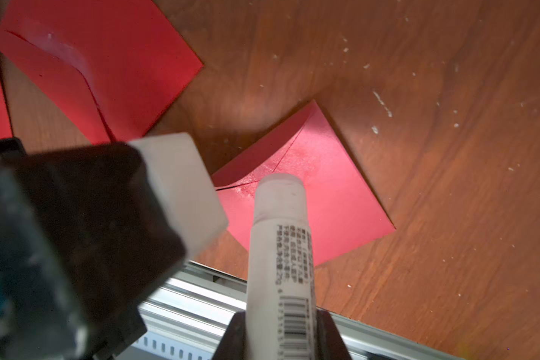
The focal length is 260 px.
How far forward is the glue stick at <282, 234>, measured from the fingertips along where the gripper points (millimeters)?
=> 13 millimeters.
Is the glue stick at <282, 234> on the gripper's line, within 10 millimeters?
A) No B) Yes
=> A)
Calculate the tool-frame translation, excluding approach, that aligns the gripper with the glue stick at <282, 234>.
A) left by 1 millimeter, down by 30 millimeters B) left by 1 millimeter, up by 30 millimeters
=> B)
